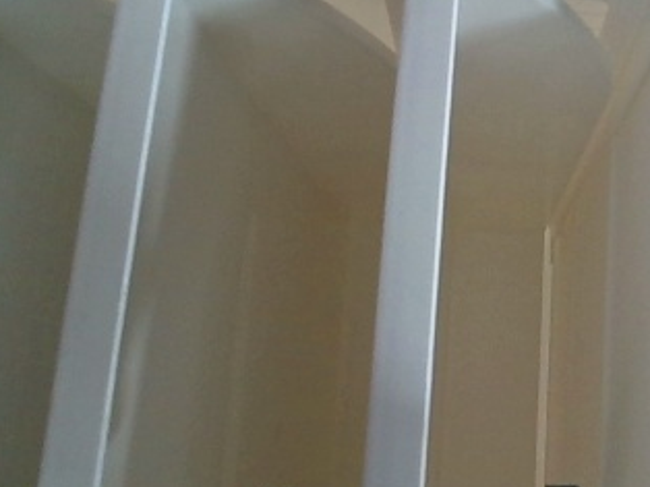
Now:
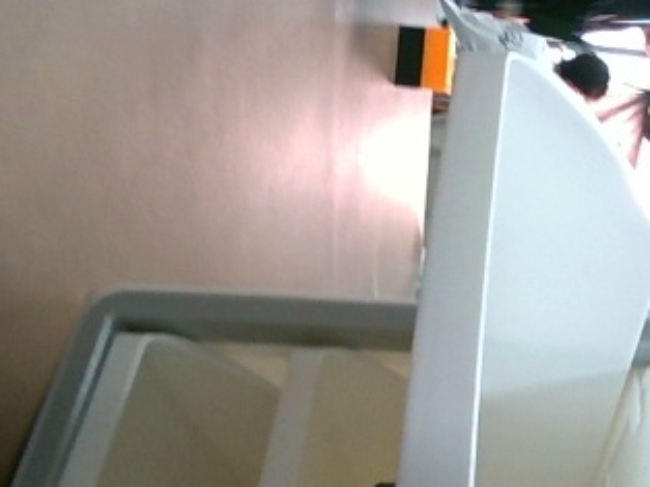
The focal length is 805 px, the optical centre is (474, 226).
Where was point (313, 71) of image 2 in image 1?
out of view
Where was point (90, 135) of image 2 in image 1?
out of view
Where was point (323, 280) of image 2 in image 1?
out of view
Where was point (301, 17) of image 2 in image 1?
out of view
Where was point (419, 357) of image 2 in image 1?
moved
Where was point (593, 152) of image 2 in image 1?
out of view
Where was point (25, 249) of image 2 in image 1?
out of view
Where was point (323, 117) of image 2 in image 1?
out of view
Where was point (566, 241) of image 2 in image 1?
out of view
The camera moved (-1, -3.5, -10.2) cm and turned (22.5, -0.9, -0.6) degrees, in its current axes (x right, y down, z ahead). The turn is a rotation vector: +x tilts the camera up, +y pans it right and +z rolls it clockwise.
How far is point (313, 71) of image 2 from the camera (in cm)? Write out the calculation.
In image 1: out of view, so can't triangulate
Estimated depth ≈ 63.2 cm
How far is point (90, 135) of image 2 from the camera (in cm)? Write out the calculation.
In image 1: out of view, so can't triangulate
Estimated depth ≈ 30.3 cm
